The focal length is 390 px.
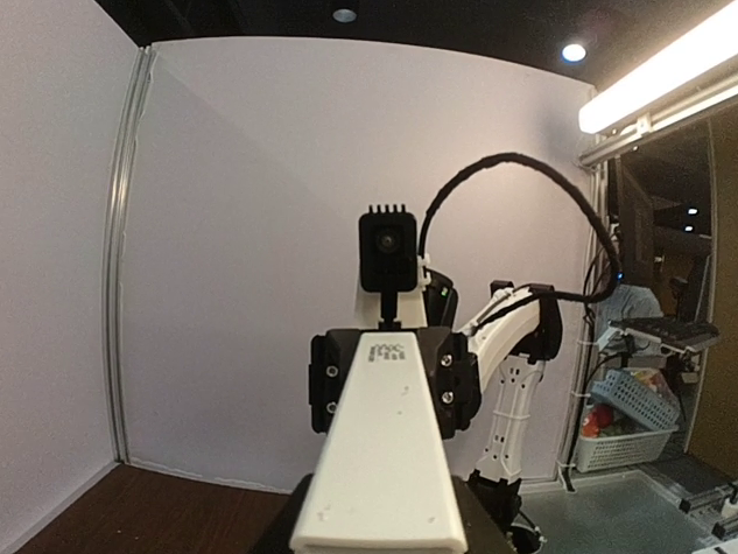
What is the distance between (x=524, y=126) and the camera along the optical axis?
0.750 m

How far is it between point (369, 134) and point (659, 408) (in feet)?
3.139

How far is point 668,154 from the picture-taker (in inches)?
117.20

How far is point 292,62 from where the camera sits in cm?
75.2

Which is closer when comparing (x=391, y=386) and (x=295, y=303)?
(x=391, y=386)

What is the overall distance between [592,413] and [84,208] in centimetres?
122.9

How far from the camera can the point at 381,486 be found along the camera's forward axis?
6.9 centimetres

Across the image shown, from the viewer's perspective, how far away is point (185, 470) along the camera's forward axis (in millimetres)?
737

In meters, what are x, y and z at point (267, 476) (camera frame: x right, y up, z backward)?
(-0.218, -0.421, -0.742)

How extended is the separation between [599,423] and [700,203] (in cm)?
422.2

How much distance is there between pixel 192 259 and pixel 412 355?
27.76 inches

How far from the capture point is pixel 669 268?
357.0 cm

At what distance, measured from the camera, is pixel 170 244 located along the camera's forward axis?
750mm

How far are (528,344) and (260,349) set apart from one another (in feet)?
1.632

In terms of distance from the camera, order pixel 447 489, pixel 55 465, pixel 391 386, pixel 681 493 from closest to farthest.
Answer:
pixel 447 489
pixel 391 386
pixel 55 465
pixel 681 493

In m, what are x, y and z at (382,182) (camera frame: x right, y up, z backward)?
(0.027, 0.184, -0.750)

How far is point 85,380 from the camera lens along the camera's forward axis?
2.114 ft

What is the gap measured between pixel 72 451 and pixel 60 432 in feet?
0.204

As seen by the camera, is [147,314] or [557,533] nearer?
[557,533]

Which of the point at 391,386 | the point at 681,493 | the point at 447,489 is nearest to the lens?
the point at 447,489

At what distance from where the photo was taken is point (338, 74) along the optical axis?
0.752m

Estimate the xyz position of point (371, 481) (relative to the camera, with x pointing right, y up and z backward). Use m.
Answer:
(0.000, -0.041, -0.071)

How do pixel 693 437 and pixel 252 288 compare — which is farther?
pixel 693 437
